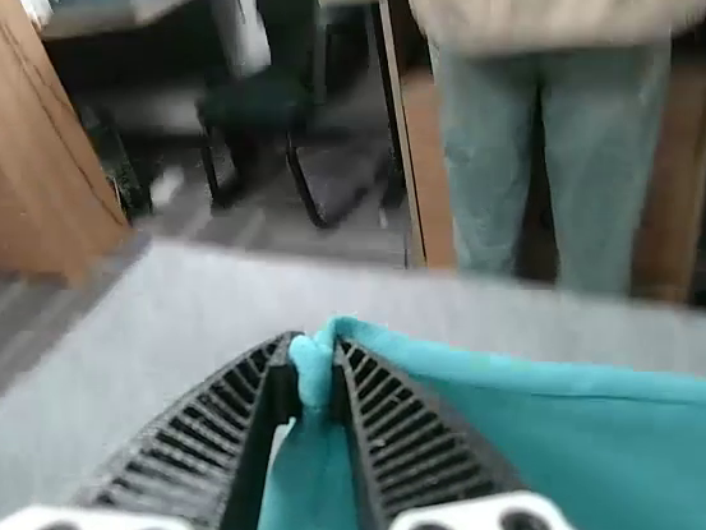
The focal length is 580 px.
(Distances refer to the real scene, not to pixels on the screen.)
The segment joining point (x=485, y=236) and point (x=75, y=479) has a length of 80.7 centimetres.
From the camera's viewpoint, the closer of point (x=210, y=231) and point (x=156, y=323) is point (x=156, y=323).
The distance from the camera to point (x=211, y=7) minus the distance to point (x=287, y=391) comes out to 199.4 centimetres.
